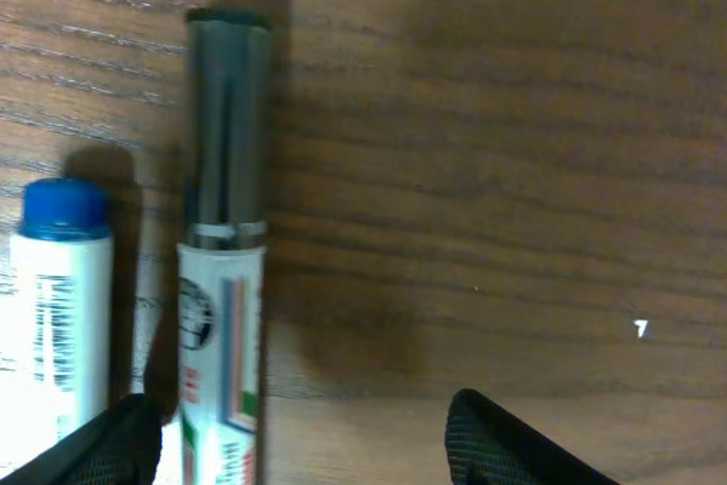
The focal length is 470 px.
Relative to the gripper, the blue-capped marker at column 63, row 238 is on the left.
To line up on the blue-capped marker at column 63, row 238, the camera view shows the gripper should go up.
